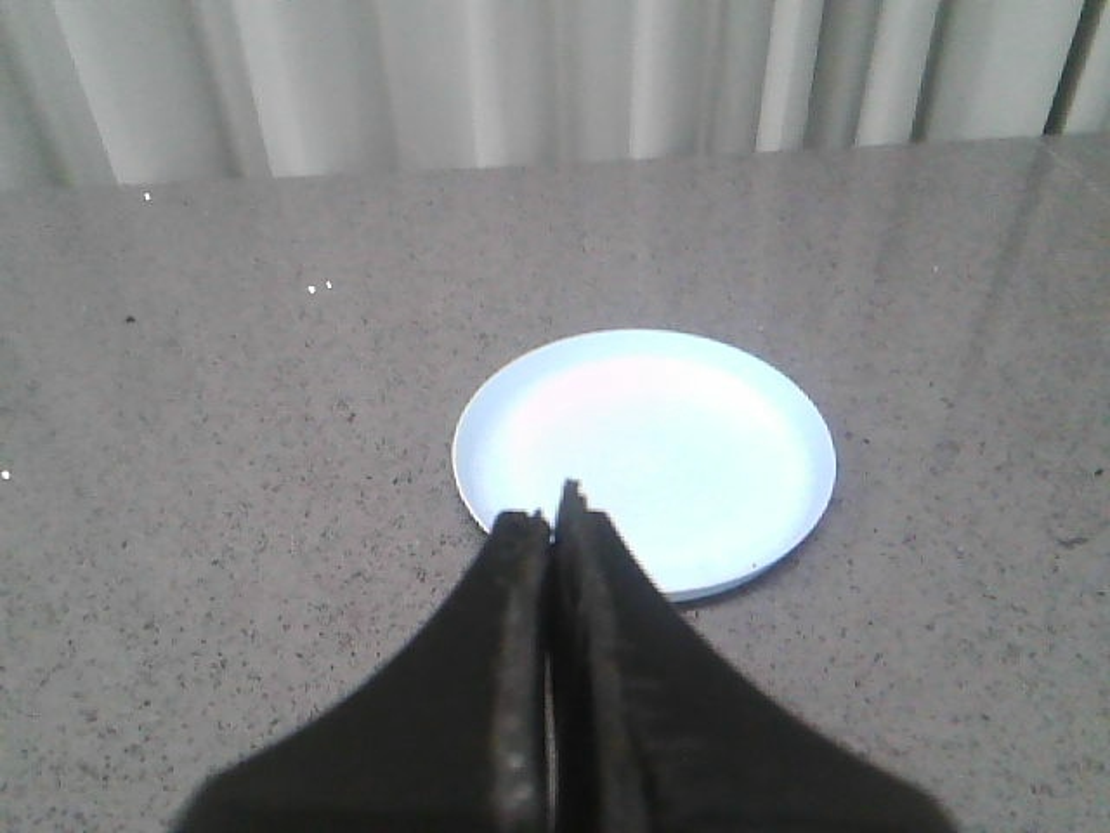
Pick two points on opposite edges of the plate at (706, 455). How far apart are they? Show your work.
True size ≈ 18.3 cm
Opposite edges: (479, 390), (819, 516)
Apparent size = sqrt((819 - 479)^2 + (516 - 390)^2) = 363 px
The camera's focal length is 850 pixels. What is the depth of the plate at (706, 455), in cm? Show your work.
Distance = focal length * true size / apparent size = 850 * 18.3 / 363 = 42.9 cm
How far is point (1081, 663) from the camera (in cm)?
33.5
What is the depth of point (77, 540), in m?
0.408
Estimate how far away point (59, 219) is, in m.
0.669
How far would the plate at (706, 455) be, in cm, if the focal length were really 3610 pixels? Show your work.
Distance = focal length * true size / apparent size = 3610 * 18.3 / 363 = 182.0 cm
